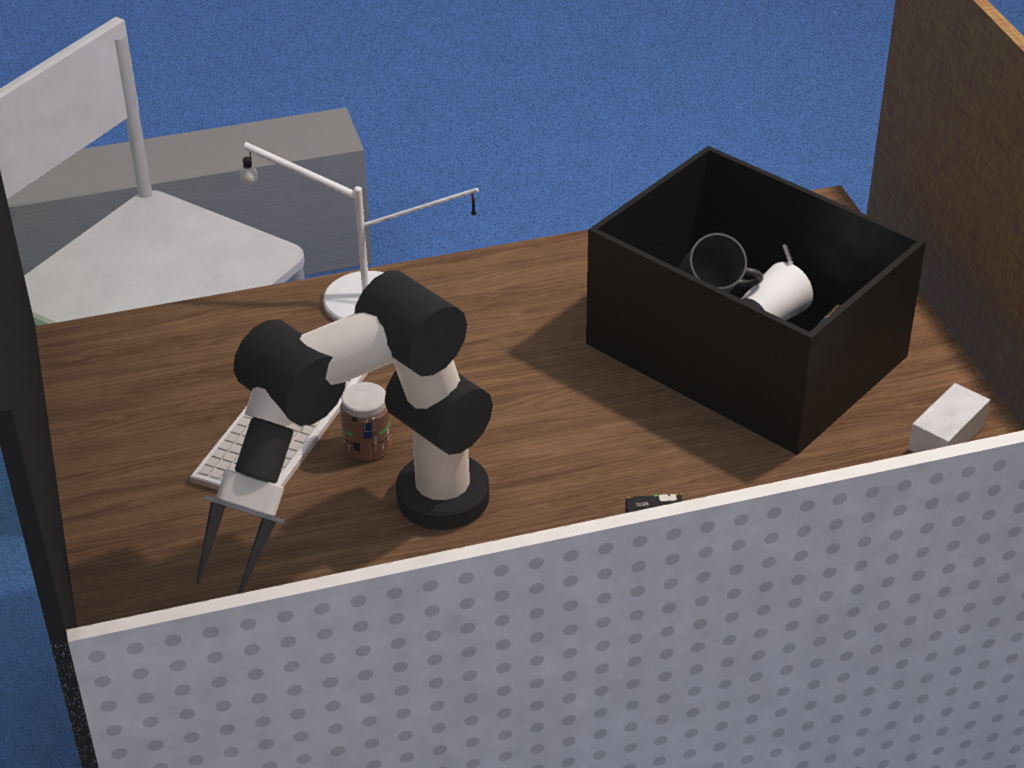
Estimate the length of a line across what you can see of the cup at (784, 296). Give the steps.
Actual size ≈ 7.7 cm
Edges: (764, 277), (800, 312)
Apparent size = √((800 - 764)² + (312 - 277)²) = 50 px
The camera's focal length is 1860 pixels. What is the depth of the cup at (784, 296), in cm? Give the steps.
Depth = focal length · actual size / apparent size = 1860 · 7.7 / 50 = 286.4 cm
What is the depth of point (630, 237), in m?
2.871
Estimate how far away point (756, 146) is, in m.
4.700
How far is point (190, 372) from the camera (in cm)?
288.2
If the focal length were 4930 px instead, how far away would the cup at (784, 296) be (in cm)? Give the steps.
Depth = focal length · actual size / apparent size = 4930 · 7.7 / 50 = 759.2 cm
